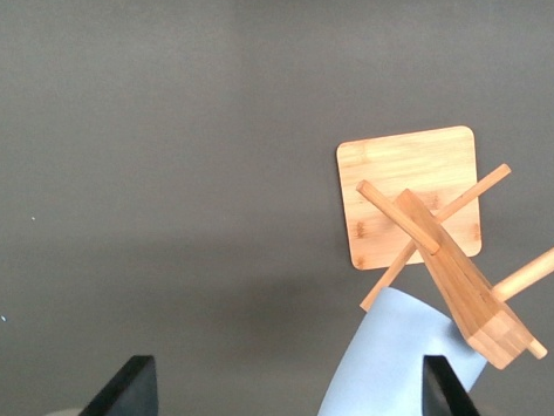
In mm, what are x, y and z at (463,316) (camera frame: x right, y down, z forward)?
(102, 60, 240)

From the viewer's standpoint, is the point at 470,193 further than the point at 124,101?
No

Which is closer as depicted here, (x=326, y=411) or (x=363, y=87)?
(x=326, y=411)

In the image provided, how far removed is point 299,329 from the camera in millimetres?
608

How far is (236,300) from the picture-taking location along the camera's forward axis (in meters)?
0.609

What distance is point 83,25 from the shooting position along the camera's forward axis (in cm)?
55.4

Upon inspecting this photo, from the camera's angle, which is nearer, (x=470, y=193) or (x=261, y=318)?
(x=470, y=193)

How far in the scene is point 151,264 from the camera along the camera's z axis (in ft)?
2.007

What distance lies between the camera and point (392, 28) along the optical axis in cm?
51.2

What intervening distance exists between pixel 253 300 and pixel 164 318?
12.6cm

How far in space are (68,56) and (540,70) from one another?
55.9cm

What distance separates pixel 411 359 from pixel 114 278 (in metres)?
0.479

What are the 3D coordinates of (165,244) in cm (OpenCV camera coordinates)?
(-14.4, 4.8, 60.3)

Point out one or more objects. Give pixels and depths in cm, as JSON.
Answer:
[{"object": "cup", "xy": [389, 399], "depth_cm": 24.2}]

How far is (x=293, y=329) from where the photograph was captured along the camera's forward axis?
1.997ft

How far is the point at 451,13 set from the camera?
500 millimetres

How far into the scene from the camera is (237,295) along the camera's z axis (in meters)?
0.607

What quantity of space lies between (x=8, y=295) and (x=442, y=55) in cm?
64.8
